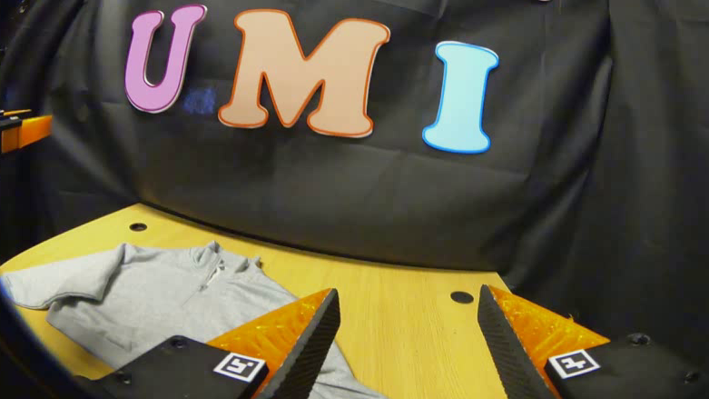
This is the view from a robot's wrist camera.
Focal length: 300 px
**what depth is the wooden table at <417, 342> at**
17.7 in

**So is the spot at <244, 12> further from the camera than 9 in, would you say?**
yes

**What is the distance between the spot at <342, 91> and the wooden table at <417, 342>, measured point to point?**
23.9 in

**Give an estimate of the distance between the spot at <223, 47> and the spot at <244, 12>.**
4.3 in

**How far is the spot at <539, 207> to the spot at <389, 180>?**
16.8 in

**Please determine how far apart the spot at <171, 112> and the spot at <263, 78> are.**
11.3 in

